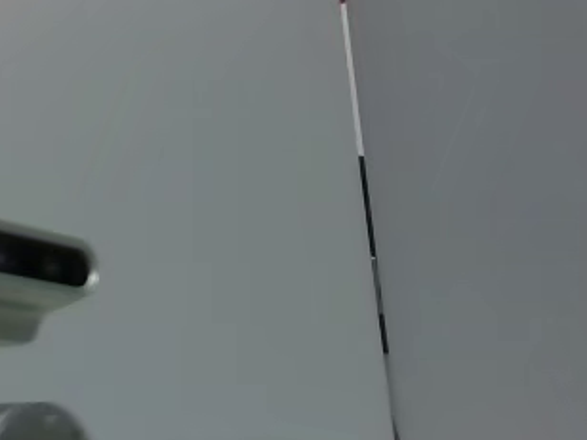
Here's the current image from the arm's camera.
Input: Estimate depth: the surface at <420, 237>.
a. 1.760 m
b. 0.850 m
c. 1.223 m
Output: b. 0.850 m
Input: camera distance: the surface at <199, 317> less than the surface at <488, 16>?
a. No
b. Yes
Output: a. No
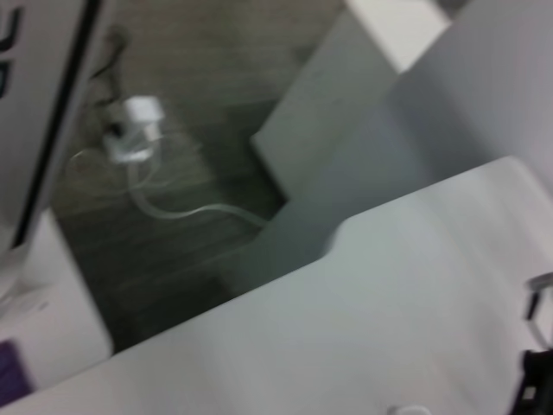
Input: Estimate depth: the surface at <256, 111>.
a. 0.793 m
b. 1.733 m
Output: b. 1.733 m
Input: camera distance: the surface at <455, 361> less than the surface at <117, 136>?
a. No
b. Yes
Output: b. Yes
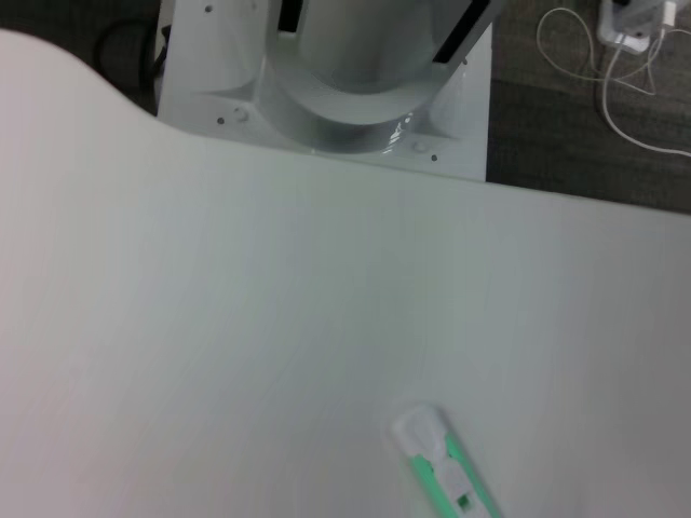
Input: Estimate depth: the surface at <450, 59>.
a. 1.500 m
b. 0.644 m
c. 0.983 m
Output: b. 0.644 m
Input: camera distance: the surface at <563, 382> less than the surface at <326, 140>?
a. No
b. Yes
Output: b. Yes
